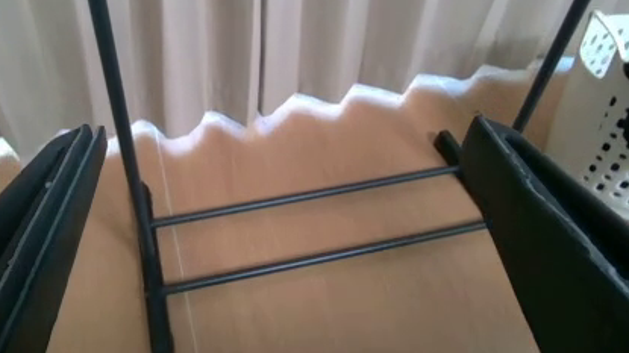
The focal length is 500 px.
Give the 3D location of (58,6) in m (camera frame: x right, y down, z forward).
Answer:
(-0.511, -0.340, 0.917)

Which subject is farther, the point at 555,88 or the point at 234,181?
the point at 555,88

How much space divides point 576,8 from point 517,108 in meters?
0.638

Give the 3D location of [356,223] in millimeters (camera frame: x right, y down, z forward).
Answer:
(88, 101, 1118)

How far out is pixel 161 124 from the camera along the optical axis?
1.197 meters

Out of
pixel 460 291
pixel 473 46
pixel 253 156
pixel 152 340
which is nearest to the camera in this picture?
pixel 152 340

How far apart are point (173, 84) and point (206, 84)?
120 mm

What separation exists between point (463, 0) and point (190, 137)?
2.582 ft

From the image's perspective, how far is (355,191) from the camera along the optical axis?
1184 mm

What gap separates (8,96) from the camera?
101.3 cm

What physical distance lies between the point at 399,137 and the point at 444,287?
441 millimetres

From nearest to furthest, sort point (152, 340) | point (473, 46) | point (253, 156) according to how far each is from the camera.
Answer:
point (152, 340), point (253, 156), point (473, 46)

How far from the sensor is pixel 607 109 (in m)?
1.046

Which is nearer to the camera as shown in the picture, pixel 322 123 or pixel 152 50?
pixel 152 50

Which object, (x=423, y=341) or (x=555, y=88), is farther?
(x=555, y=88)

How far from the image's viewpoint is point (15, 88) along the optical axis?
101.6cm

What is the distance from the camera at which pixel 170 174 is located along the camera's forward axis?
3.820 ft

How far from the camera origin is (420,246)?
1.094m

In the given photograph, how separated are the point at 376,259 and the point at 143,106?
2.160 feet

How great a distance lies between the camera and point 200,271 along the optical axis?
0.993 metres

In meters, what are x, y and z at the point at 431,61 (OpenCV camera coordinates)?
(0.326, -0.332, 1.464)

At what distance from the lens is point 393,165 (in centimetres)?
125.6

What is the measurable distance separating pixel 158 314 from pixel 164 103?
0.498 m
